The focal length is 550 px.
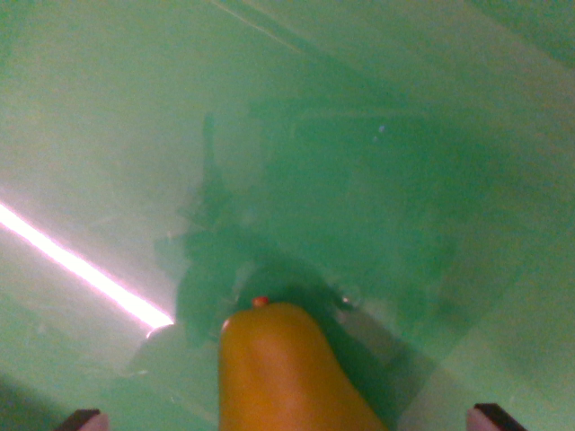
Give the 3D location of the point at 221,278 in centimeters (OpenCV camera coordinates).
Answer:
(-2.3, 1.9, 17.9)

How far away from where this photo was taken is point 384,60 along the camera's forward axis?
0.546 feet

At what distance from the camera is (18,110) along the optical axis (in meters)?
0.171

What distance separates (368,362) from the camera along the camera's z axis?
18.3 centimetres

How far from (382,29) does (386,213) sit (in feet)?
0.183

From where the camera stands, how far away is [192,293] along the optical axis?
180 mm

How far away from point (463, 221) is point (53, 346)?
0.140m

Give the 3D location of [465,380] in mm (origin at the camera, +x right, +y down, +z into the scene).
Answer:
(58, 53, 183)

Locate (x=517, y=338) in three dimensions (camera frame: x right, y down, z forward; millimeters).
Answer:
(74, 38, 180)

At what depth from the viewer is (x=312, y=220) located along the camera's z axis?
17.5 centimetres

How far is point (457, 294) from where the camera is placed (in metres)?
0.178

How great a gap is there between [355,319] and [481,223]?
5.1cm

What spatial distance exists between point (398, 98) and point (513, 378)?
0.326ft

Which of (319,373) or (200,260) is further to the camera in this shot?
(200,260)

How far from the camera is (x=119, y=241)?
0.583 feet

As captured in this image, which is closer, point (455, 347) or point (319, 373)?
point (319, 373)

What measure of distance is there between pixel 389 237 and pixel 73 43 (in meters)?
0.114

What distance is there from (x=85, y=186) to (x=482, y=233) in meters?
0.127

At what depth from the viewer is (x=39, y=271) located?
0.180 meters

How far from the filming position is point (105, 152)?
17.3 centimetres
